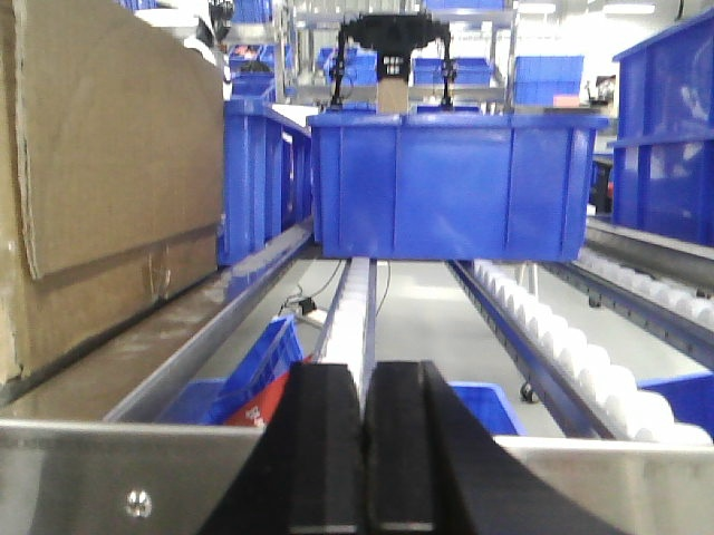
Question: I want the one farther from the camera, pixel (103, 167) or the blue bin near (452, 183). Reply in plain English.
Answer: It's the blue bin near (452, 183).

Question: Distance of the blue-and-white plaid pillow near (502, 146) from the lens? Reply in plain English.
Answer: The camera can't see the blue-and-white plaid pillow from here.

